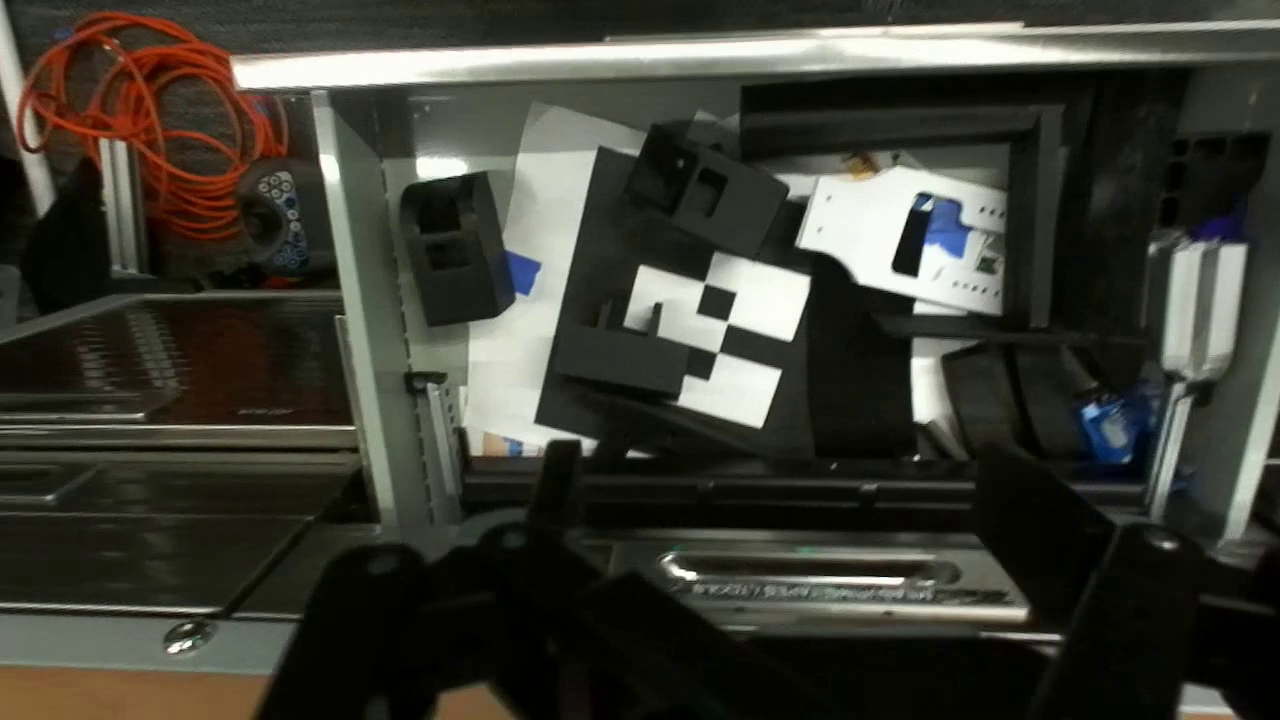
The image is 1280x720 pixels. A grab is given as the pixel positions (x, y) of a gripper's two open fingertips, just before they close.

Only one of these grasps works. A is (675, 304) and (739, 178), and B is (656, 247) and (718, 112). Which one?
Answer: B

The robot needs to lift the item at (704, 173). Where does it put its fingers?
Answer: [[677, 243], [726, 131]]

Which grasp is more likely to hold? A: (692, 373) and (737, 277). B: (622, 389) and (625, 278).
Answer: B

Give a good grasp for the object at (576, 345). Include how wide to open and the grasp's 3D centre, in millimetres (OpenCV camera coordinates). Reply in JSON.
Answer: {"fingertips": [[605, 397], [653, 291]], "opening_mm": 76, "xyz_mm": [-9, -12, 454]}

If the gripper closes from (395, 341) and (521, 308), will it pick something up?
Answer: No

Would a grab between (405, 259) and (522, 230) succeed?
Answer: Yes

